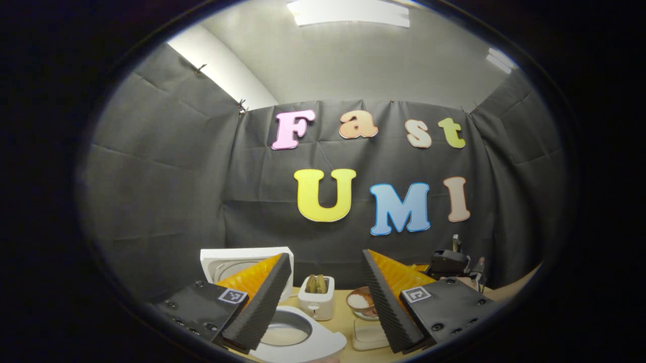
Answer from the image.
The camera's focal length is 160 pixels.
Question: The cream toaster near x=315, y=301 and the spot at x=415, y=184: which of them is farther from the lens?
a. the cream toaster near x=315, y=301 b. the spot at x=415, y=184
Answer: b. the spot at x=415, y=184

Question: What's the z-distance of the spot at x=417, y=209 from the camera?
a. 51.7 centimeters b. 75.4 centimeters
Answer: b. 75.4 centimeters

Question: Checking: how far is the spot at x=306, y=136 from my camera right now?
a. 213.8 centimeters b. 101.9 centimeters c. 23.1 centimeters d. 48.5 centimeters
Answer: b. 101.9 centimeters

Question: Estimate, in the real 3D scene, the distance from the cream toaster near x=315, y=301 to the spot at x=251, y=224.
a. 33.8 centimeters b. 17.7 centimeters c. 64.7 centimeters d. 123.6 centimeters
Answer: c. 64.7 centimeters

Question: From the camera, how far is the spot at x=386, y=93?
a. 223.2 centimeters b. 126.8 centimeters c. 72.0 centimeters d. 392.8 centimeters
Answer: a. 223.2 centimeters

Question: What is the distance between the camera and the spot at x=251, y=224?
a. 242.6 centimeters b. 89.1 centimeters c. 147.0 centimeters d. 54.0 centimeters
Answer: b. 89.1 centimeters

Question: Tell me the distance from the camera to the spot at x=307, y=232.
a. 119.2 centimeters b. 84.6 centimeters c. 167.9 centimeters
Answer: b. 84.6 centimeters

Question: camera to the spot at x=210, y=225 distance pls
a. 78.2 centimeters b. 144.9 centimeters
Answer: a. 78.2 centimeters

